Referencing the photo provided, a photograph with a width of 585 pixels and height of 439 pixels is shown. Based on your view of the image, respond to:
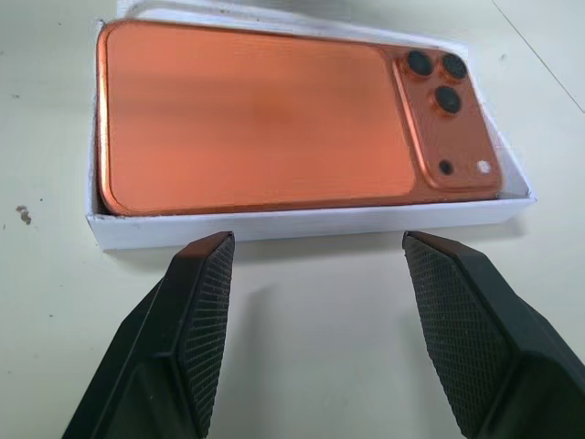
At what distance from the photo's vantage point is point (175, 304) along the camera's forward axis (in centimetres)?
6.5

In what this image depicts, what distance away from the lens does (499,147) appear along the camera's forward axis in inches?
7.15

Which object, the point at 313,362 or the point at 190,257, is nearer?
the point at 190,257

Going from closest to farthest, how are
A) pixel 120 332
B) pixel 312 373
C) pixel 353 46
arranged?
pixel 120 332 → pixel 312 373 → pixel 353 46

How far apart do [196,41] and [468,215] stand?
0.13m

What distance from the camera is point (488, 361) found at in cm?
6.2

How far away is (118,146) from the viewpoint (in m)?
0.11

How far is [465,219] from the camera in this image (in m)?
0.16

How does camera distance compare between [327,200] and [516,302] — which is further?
[327,200]

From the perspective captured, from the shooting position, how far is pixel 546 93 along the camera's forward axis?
0.23m

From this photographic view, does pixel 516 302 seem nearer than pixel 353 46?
Yes

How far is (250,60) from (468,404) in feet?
0.41

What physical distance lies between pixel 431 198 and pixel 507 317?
0.09 m

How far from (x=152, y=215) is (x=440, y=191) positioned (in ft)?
0.36

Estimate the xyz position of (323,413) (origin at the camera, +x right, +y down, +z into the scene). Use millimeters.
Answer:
(11, 59, 109)

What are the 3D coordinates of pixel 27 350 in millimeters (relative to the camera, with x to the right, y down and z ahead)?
(-73, 37, 100)

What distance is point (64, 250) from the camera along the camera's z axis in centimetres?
11.5

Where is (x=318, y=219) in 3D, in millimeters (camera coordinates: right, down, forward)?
(11, 0, 124)

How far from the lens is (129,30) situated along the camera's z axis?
121 mm

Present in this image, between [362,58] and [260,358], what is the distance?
12.9 cm

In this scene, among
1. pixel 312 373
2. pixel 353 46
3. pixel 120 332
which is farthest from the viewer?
pixel 353 46

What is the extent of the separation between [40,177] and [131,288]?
0.169 ft

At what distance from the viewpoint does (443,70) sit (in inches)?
6.45
